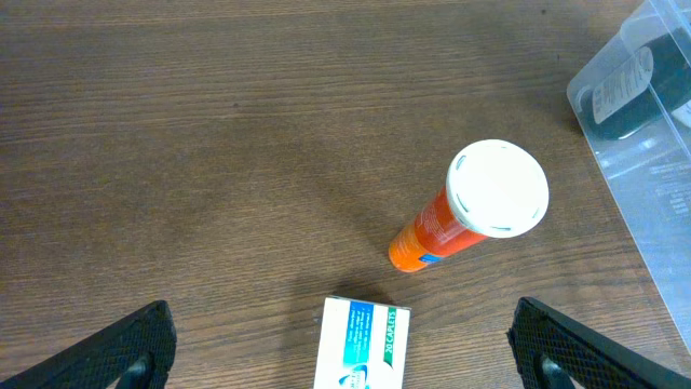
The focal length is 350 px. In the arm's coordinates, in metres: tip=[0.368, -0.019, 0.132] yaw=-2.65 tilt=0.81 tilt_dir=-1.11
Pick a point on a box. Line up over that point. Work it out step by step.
Box: pixel (363, 340)
Where the gripper would land: (337, 323)
Offset right in the picture ≈ 0.015 m
Offset up in the picture ≈ -0.009 m
Picture right, in the arm's axes = (cos(yaw), sin(yaw)) = (cos(-2.65), sin(-2.65)) = (-0.882, -0.472)
Picture up, in the arm's axes = (-sin(yaw), cos(yaw)) = (0.472, -0.882)
Move = offset right × picture right + offset up × picture up = 0.015 × (-0.882, -0.472) + (-0.009) × (0.472, -0.882) = (-0.017, 0.001) m
New position = tip + move = (0.368, -0.019) + (-0.017, 0.001) = (0.351, -0.018) m
Length of the move = √((-0.017)² + 0.001²) = 0.017 m
Lined up before the move (within 0.02 m)? 0.017 < 0.02, so yes
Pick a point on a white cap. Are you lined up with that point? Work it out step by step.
White cap: pixel (498, 190)
Where the gripper would land: (337, 323)
Offset right in the picture ≈ 0.052 m
Offset up in the picture ≈ 0.042 m
Picture right, in the arm's axes = (cos(yaw), sin(yaw)) = (cos(-2.65), sin(-2.65)) = (-0.882, -0.472)
Picture up, in the arm's axes = (-sin(yaw), cos(yaw)) = (0.472, -0.882)
Move = offset right × picture right + offset up × picture up = 0.052 × (-0.882, -0.472) + 0.042 × (0.472, -0.882) = (-0.026, -0.062) m
New position = tip + move = (0.368, -0.019) + (-0.026, -0.062) = (0.342, -0.081) m
Length of the move = √((-0.026)² + (-0.062)²) = 0.067 m
Lined up (within 0.02 m)? 0.067 ≥ 0.02, so no
